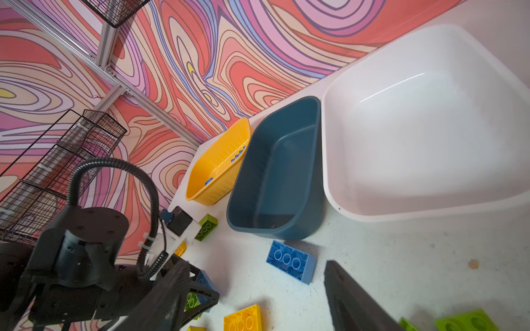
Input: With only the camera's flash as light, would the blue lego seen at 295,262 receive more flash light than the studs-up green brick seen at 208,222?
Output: yes
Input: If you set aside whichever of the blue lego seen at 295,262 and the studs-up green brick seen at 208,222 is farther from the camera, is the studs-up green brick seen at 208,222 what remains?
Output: no
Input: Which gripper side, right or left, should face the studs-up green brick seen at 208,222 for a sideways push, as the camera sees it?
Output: left
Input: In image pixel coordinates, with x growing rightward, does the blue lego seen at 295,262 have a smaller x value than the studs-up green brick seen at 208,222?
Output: no
